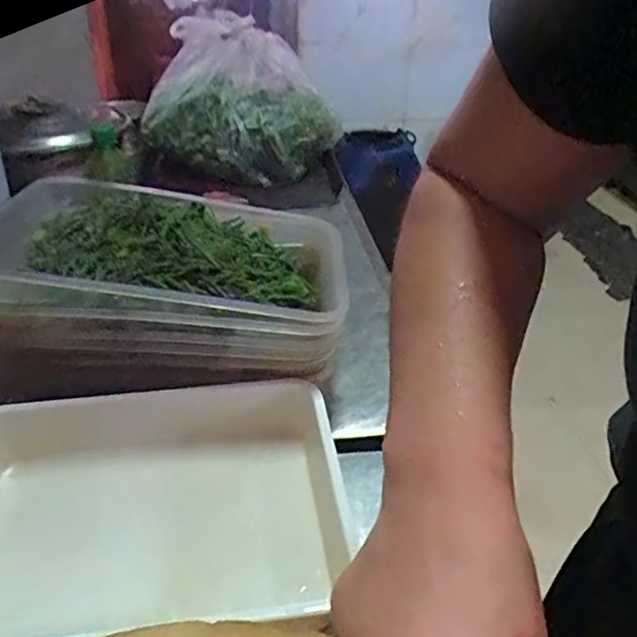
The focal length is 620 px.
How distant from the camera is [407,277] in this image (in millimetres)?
351

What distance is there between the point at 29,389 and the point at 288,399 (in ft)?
0.767

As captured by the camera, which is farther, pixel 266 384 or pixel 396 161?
pixel 396 161

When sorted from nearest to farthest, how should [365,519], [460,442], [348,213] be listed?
1. [460,442]
2. [365,519]
3. [348,213]

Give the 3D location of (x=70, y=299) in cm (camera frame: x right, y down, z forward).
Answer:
(-21.3, -1.7, 53.3)

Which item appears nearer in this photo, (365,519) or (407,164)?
(365,519)

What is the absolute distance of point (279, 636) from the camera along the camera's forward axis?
0.367 metres

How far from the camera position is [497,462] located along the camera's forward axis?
27.3 cm

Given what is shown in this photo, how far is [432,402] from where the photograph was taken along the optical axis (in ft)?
0.951

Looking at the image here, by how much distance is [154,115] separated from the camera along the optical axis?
112.4cm

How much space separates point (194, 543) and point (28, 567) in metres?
0.127

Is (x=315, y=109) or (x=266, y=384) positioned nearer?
(x=266, y=384)

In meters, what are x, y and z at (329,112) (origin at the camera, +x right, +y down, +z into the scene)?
(0.021, -0.408, 1.228)

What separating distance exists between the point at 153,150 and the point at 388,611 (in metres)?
0.981

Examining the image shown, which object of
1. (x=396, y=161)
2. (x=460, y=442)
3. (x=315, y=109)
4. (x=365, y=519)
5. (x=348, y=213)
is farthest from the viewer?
(x=396, y=161)

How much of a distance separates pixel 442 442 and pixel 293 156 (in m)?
0.929

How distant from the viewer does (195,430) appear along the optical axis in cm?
57.8

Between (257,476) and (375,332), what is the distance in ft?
0.829

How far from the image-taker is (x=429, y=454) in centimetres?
26.9

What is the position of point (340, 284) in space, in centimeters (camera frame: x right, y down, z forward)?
(2.2, -3.3, 61.8)

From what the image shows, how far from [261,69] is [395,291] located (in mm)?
979

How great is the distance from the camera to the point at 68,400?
0.552 m

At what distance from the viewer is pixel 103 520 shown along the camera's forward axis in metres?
0.515
